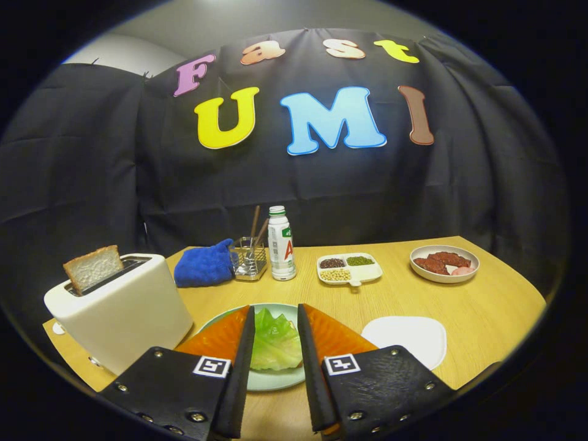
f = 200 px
How much farther the spot at pixel 426,229 is than the blue cloth mitt at 204,264 from the camera: 17.5 cm.
The cream-white two-slot toaster at 125,312 appears at a camera distance of 14.6 cm.
The distance separating the cream-white two-slot toaster at 125,312 and the green cap at 277,211 is roughly 37.7 cm.
The scene depth at the flat white rounded tray at 410,337 is 21.2 cm.
The scene depth at the spot at pixel 418,118 is 55.2 cm.
The green cap at 277,211 sits 45.6 cm from the camera.
The distance of the flat white rounded tray at 410,337 from the spot at pixel 312,167 is about 62.0 cm.
The spot at pixel 133,297 and the crinkled light-green leafy greens at 275,343 differ in depth, and the closer of them is the spot at pixel 133,297.
